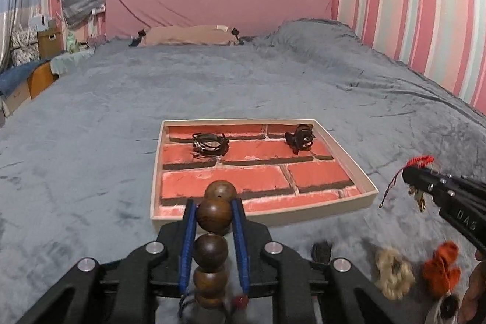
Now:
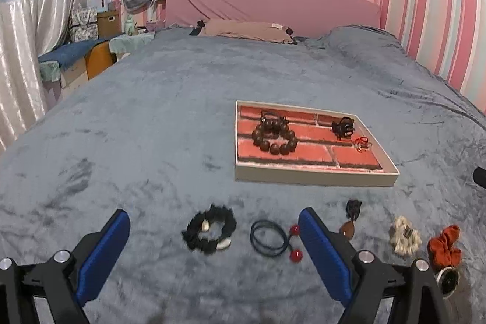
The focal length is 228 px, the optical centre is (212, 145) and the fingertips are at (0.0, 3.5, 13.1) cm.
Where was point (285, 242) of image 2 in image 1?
[227, 320]
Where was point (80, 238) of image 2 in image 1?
out of view
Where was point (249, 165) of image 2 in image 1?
[173, 212]
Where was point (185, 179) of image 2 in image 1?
[96, 238]
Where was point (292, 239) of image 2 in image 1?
[236, 315]
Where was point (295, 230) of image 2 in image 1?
[239, 302]
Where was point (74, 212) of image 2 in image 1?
out of view
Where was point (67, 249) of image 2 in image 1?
out of view
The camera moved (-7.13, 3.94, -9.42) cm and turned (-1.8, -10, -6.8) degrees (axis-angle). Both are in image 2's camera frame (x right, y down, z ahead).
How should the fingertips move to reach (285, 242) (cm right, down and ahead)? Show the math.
Same point in image 1: (227, 320)
Lens distortion: too large to triangulate
Depth ≈ 27.0 cm
Right of the camera ≈ 9.7 cm
Down from the camera ≈ 12.8 cm
From the fingertips = (right, down, depth) − fingertips = (9.7, 12.8, 27.0) − (0.0, 3.5, 13.1) = (9.7, 9.3, 13.9) cm
Between the fingers? no
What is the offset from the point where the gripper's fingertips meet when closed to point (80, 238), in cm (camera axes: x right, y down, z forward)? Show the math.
Same point in image 1: out of view, so can't triangulate
Depth ≈ 25.5 cm
Right of the camera ≈ -18.2 cm
Down from the camera ≈ 12.7 cm
From the fingertips = (right, down, depth) − fingertips = (-18.2, 12.7, 25.5) − (0.0, 3.5, 13.1) = (-18.2, 9.2, 12.4) cm
Between the fingers? no
